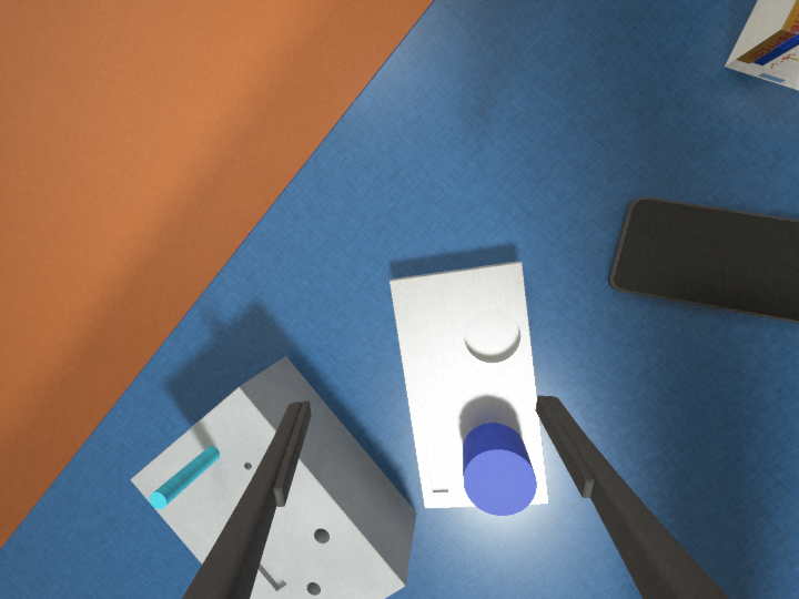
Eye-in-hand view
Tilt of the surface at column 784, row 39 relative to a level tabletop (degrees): 90
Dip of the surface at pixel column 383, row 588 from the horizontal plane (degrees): 0
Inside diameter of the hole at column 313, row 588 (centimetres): 1.1
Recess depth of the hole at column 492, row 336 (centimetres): 0.8
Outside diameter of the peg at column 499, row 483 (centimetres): 5.0
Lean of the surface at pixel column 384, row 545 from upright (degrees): 0
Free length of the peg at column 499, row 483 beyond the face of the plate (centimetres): 3.9
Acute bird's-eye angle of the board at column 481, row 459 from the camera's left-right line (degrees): 81
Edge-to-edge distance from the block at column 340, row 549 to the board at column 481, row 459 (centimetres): 1.9
